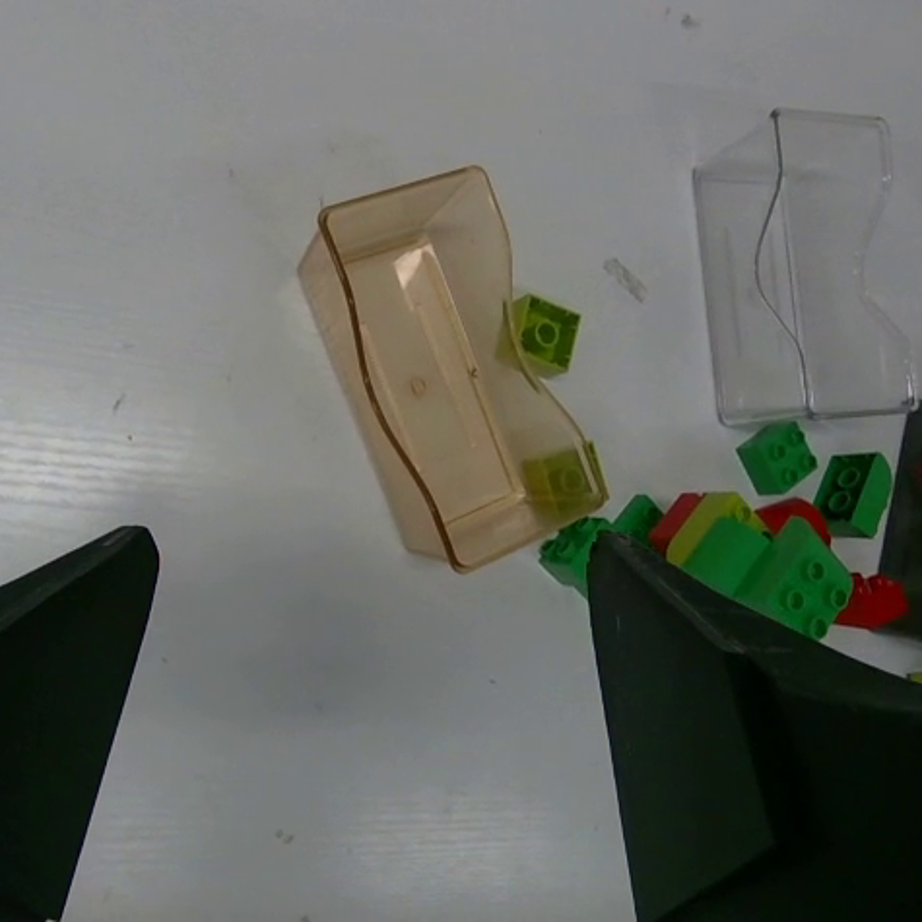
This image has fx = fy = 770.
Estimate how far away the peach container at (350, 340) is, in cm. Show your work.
Real size ≈ 18.0 cm
Opposite edges: (379, 193), (519, 547)
Size in the image = √((519 - 379)² + (547 - 193)²) = 381 px
Distance = focal length × real size / size in the image = 770 × 18.0 / 381 = 36.4 cm
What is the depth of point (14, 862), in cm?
9.8
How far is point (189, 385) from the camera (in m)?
0.347
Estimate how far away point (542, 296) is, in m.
0.407
